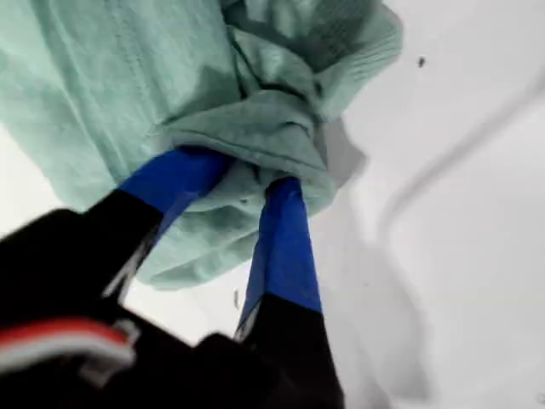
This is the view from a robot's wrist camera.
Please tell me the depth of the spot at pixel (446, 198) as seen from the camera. About 15.7 centimeters
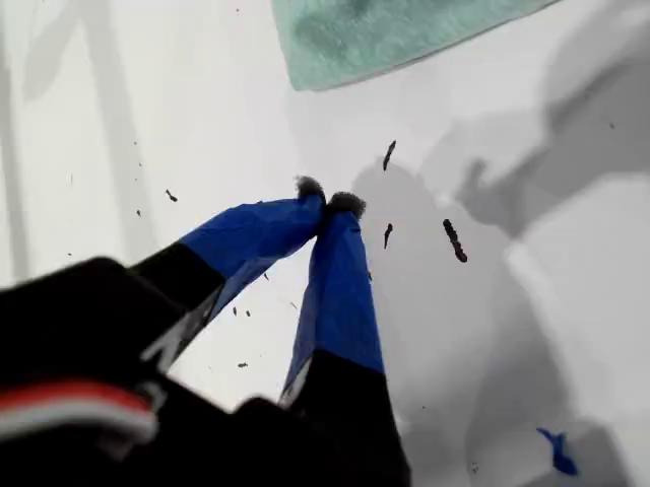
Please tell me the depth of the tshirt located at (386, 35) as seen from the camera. About 16.9 centimeters
